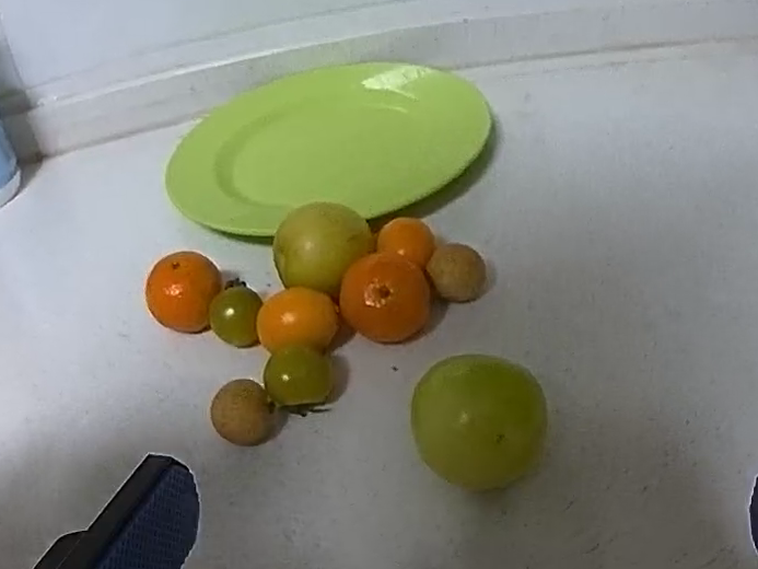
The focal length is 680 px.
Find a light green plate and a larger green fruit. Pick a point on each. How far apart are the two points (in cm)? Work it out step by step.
Light green plate: at (370, 141), depth: about 44.6 cm
Larger green fruit: at (479, 417), depth: about 22.2 cm
Difference in the image plane: about 15.0 cm
Depth difference = 44.6 - 22.2 = 22.4 cm
Straight-line distance = sqrt(difference in the image plane^2 + depth difference^2) = sqrt(15.0^2 + 22.4^2) = 27.0 cm
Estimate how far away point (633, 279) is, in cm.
33.0
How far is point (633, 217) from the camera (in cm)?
37.0
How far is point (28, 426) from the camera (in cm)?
27.6
